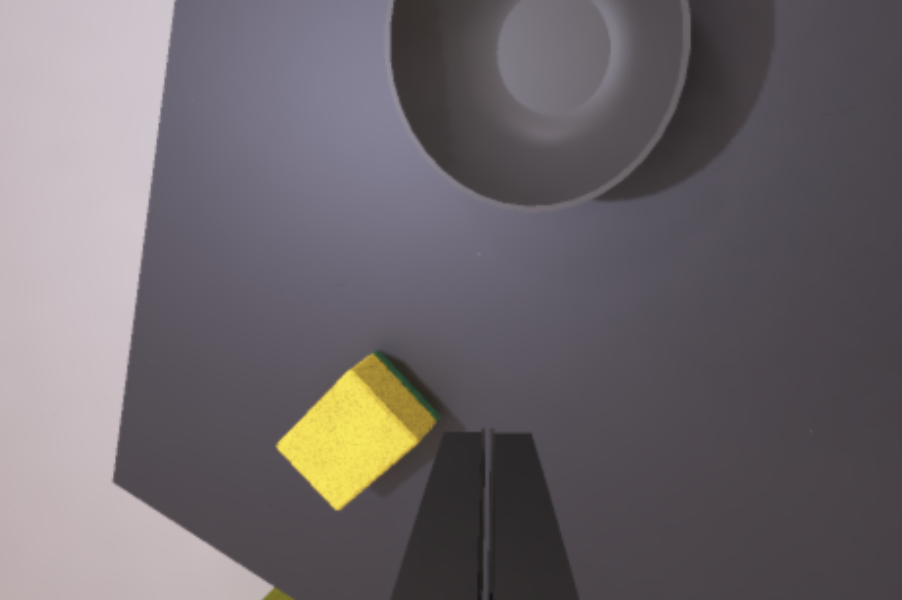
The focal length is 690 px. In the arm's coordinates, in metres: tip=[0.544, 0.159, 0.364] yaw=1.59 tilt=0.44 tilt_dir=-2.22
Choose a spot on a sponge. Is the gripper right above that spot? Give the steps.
Sponge: at (359, 430)
Going straight down, the gripper lands at: (667, 202)
Offset right in the picture ≈ -0.176 m
Offset up in the picture ≈ -0.159 m
Picture right, in the arm's axes = (cos(yaw), sin(yaw)) = (cos(1.59), sin(1.59)) = (-0.019, 1.000)
Picture up, in the arm's axes = (-sin(yaw), cos(yaw)) = (-1.000, -0.019)
Move = offset right · picture right + offset up · picture up = -0.176 · (-0.019, 1.000) + (-0.159) · (-1.000, -0.019) = (0.162, -0.173) m
New position = tip + move = (0.544, 0.159) + (0.162, -0.173) = (0.706, -0.014) m
Length of the move = √(0.162² + (-0.173)²) = 0.237 m
Lined up (within 0.02 m)? 0.237 ≥ 0.02, so no
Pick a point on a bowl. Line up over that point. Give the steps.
Bowl: at (537, 40)
Going straight down, the gripper lands at: (667, 202)
Offset right in the picture ≈ -0.075 m
Offset up in the picture ≈ 0.078 m
Picture right, in the arm's axes = (cos(yaw), sin(yaw)) = (cos(1.59), sin(1.59)) = (-0.019, 1.000)
Picture up, in the arm's axes = (-sin(yaw), cos(yaw)) = (-1.000, -0.019)
Move = offset right · picture right + offset up · picture up = -0.075 · (-0.019, 1.000) + 0.078 · (-1.000, -0.019) = (-0.077, -0.076) m
New position = tip + move = (0.544, 0.159) + (-0.077, -0.076) = (0.467, 0.083) m
Length of the move = √((-0.077)² + (-0.076)²) = 0.108 m
Lined up before moving (within 0.02 m)? 0.108 ≥ 0.02, so no
